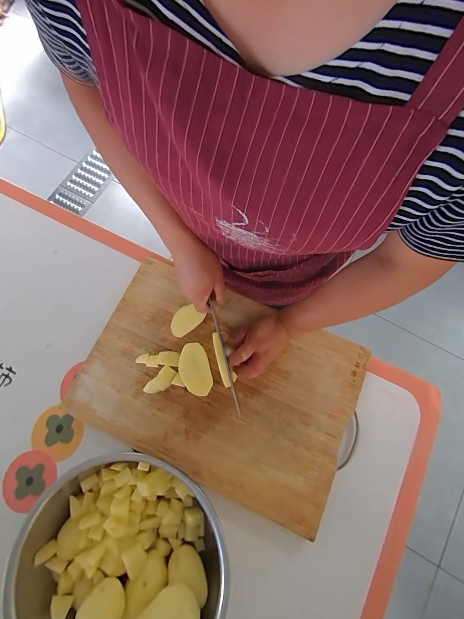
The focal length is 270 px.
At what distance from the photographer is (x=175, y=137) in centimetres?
19.5

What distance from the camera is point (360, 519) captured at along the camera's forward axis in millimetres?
479

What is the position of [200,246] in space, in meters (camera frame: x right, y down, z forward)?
(-0.045, -0.090, 0.389)

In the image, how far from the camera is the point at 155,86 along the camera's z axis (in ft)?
0.583

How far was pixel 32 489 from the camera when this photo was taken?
50.1 centimetres

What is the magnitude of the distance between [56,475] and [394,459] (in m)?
0.621

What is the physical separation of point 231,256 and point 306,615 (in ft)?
1.910

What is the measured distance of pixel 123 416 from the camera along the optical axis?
1.660ft

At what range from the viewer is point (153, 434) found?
0.498 meters

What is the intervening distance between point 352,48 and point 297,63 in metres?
0.030

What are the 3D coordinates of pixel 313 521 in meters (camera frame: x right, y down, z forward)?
(0.136, 0.353, 0.455)

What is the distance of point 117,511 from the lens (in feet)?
1.383

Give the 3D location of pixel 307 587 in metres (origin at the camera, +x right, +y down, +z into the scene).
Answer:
(0.125, 0.462, 0.454)

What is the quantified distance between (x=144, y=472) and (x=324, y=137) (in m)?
0.507

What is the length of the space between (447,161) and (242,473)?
499mm

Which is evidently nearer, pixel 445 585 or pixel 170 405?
pixel 170 405

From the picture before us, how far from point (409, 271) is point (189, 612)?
0.528 metres

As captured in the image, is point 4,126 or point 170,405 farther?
point 4,126

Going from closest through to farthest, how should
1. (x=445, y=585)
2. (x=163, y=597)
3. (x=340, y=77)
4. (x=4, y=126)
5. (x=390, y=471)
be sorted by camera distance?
(x=340, y=77) → (x=163, y=597) → (x=390, y=471) → (x=445, y=585) → (x=4, y=126)

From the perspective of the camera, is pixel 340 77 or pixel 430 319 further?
pixel 430 319

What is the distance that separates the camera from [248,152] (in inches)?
7.58

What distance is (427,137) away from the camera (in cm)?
14.7

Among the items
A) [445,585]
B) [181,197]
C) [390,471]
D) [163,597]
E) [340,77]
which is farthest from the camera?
[445,585]
